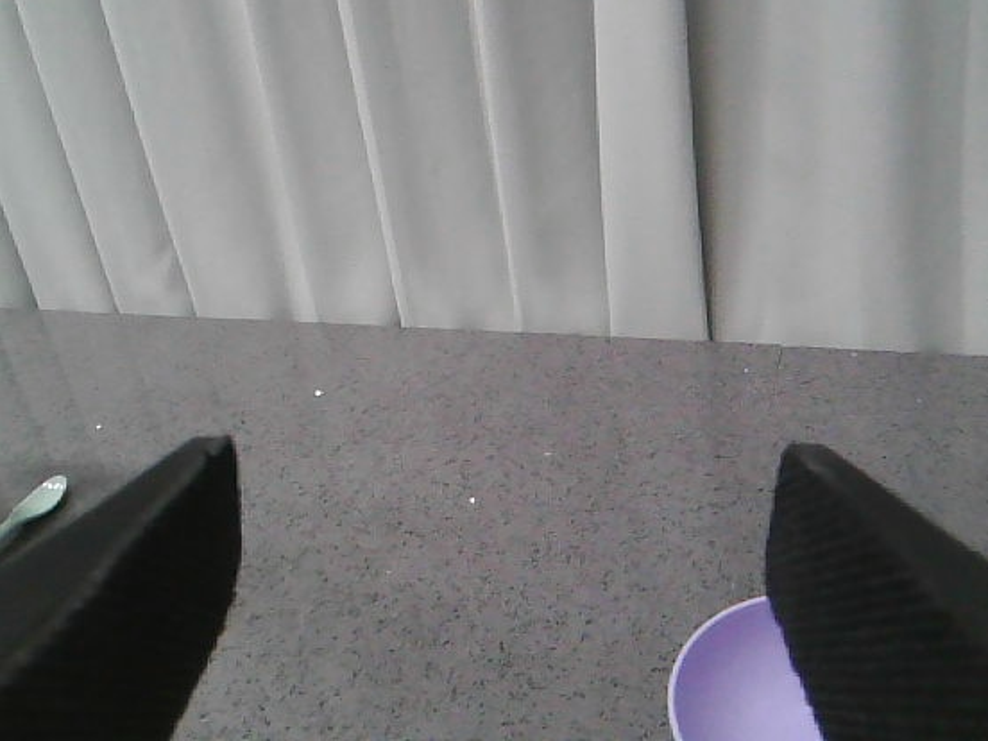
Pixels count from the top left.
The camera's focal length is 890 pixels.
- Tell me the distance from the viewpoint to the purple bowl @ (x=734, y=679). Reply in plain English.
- Roughly 42.7 centimetres from the viewpoint.
